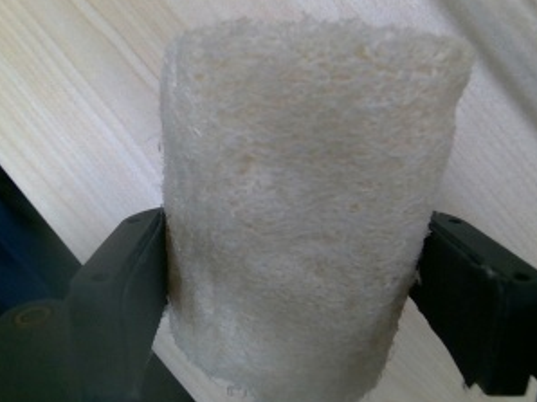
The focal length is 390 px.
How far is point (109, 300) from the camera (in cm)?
6.6
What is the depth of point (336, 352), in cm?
8.2
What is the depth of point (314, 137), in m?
0.064
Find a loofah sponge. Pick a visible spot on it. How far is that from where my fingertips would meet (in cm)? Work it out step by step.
Where the fingertips would meet: at (284, 233), depth ≈ 11.2 cm
Loofah sponge: at (305, 211), depth ≈ 6.9 cm
Forward = object depth − fingertip depth = 6.9 − 11.2 = -4.3 cm
Right of the fingertips ≈ 0.0 cm
Down from the fingertips ≈ -0.6 cm
Straight-line distance = √(forward² + right² + down²) = √((-4.3)² + 0.0² + (-0.6)²) = 4.3 cm
